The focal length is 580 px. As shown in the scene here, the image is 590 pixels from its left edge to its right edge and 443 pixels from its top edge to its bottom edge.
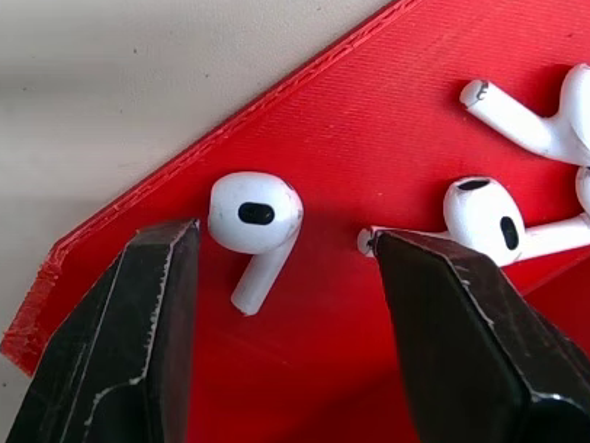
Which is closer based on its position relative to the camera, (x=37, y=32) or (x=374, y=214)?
(x=37, y=32)

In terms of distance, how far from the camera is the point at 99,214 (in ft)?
0.34

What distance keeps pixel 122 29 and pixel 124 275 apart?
4.3 centimetres

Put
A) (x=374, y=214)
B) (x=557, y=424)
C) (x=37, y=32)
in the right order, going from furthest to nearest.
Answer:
1. (x=374, y=214)
2. (x=37, y=32)
3. (x=557, y=424)

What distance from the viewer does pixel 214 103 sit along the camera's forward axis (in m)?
0.10

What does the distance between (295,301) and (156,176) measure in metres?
0.04

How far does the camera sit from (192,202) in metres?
0.11

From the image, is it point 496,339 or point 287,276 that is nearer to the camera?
point 496,339

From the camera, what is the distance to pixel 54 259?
10.5cm

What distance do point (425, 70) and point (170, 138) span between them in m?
0.05

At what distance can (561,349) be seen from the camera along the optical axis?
2.73 inches

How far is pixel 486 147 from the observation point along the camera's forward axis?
11.5cm

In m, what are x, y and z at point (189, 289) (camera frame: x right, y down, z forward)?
(-0.018, 0.012, 0.097)

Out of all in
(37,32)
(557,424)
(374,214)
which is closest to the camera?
(557,424)

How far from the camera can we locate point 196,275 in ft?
0.34

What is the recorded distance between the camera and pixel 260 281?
0.11m

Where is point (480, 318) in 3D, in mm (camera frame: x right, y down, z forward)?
(22, 12, 72)

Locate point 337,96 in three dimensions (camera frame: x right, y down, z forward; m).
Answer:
(0.008, -0.023, 0.105)

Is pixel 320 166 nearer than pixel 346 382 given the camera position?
Yes

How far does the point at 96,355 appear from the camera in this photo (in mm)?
64

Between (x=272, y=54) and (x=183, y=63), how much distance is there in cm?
1.6

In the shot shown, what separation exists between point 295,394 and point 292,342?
0.045 feet

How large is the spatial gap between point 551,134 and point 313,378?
0.228ft
